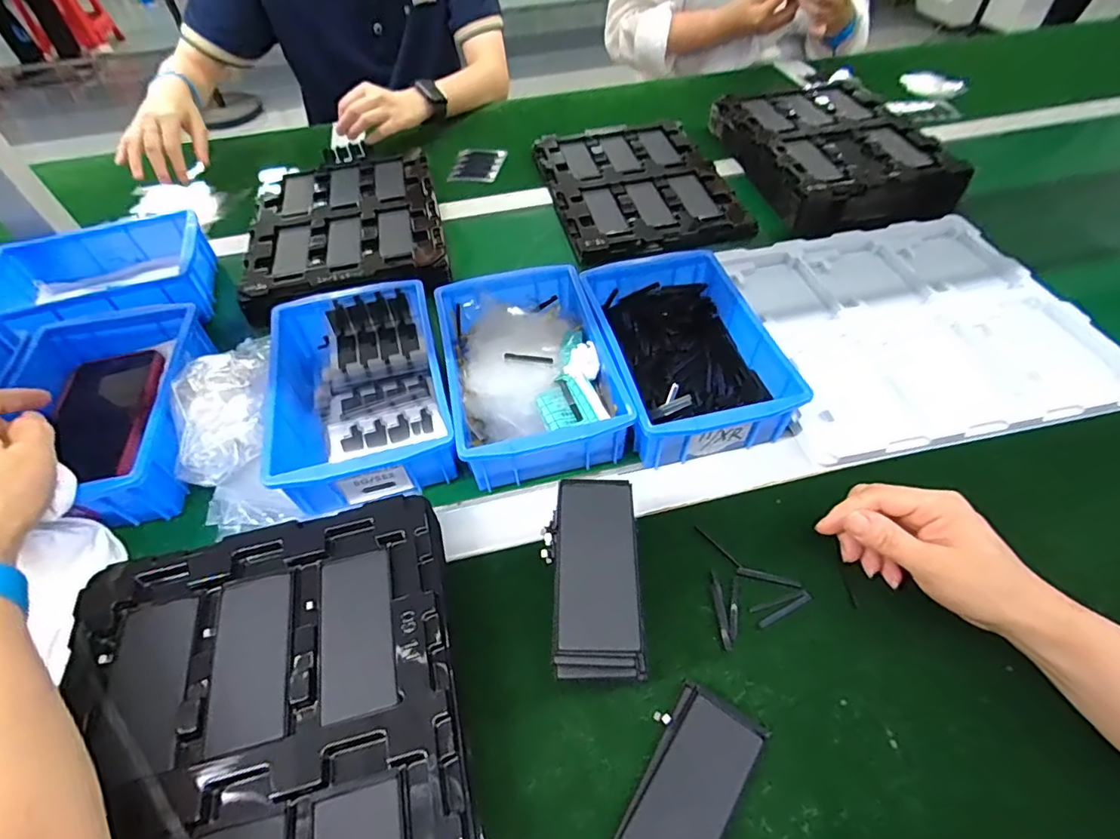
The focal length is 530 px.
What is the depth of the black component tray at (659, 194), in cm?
70.6
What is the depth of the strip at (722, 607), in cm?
35.8
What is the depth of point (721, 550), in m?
0.39
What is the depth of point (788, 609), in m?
0.35
